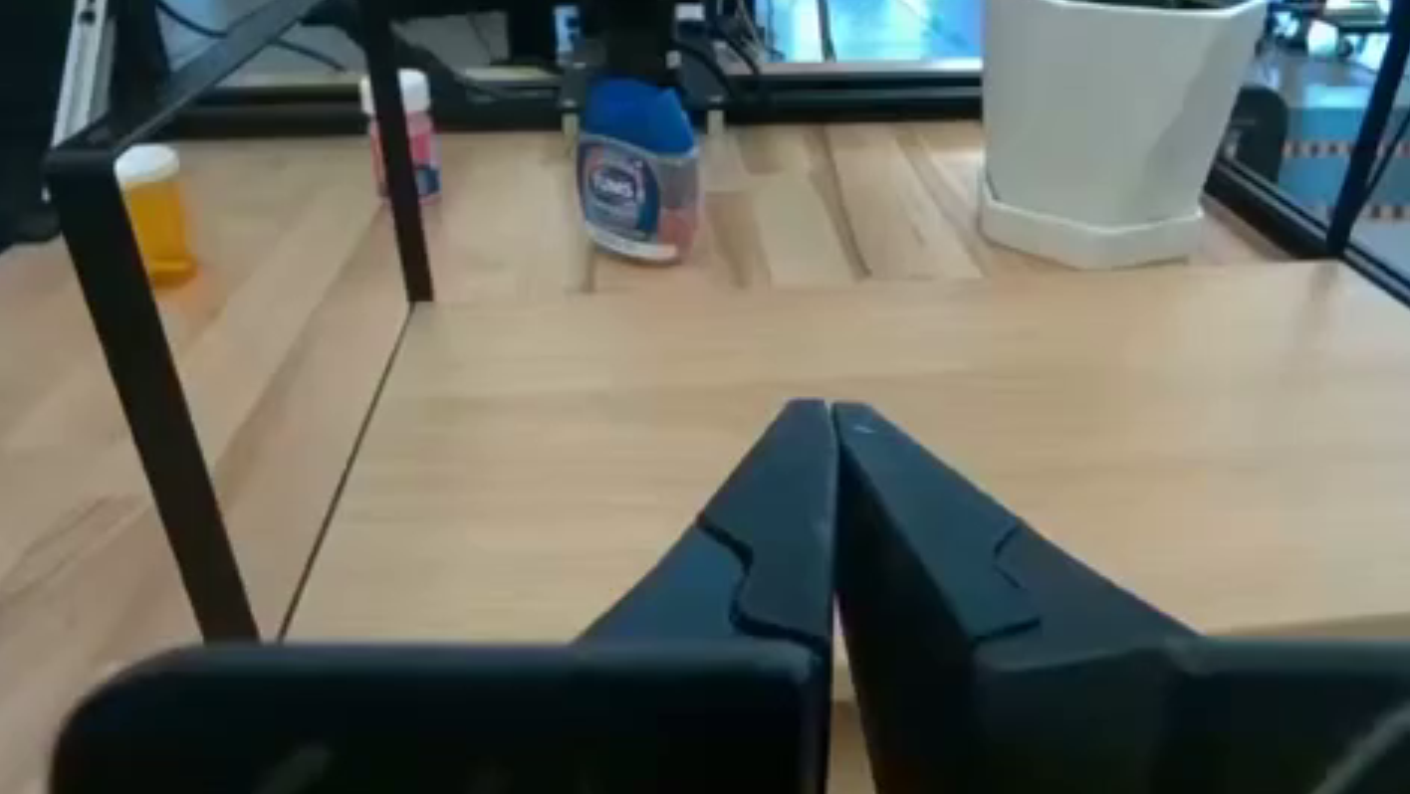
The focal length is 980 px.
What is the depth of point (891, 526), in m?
0.08
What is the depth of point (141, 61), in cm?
68.8
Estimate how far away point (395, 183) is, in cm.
37.0
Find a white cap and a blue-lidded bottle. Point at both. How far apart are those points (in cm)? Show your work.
White cap: at (159, 171), depth ≈ 48.5 cm
Blue-lidded bottle: at (637, 129), depth ≈ 49.3 cm
Offset in the image plane ≈ 24.1 cm
Depth offset = 49.3 - 48.5 = 0.8 cm
Distance = sqrt(offset in the image plane^2 + depth offset^2) = sqrt(24.1^2 + 0.8^2) = 24.1 cm
